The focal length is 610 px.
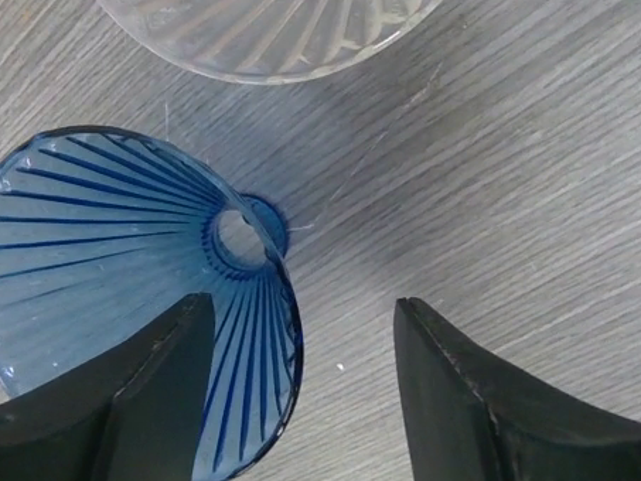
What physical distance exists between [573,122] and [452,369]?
4.46 inches

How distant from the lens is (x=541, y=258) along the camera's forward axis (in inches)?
7.59

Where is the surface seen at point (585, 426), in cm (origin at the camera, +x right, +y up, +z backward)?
(3.1, -2.2, -7.1)

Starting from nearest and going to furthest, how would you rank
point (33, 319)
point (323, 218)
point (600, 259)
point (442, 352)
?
1. point (442, 352)
2. point (33, 319)
3. point (600, 259)
4. point (323, 218)

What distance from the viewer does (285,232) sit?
8.50 inches

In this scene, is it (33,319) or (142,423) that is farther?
(33,319)

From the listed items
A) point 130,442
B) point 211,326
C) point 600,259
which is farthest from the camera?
point 600,259

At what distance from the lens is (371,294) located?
213 mm

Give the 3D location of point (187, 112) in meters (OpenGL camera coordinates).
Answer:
(-0.047, 0.045, -0.214)

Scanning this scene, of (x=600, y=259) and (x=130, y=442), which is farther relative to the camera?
(x=600, y=259)

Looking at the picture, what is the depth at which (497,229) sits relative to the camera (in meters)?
0.194

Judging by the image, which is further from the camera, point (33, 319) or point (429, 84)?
point (429, 84)

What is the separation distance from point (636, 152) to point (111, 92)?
175 millimetres

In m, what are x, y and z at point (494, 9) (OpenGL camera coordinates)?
(0.050, 0.067, -0.177)

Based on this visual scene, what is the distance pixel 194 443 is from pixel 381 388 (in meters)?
0.110

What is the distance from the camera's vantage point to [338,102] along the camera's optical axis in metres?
0.198

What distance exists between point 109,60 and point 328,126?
8.4 centimetres

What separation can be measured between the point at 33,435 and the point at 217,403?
0.097 meters

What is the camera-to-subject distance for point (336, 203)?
20.8cm

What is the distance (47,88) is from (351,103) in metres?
0.117

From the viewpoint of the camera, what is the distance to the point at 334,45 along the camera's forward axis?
0.394 feet

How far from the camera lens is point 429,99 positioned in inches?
7.45

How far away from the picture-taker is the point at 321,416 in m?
0.233
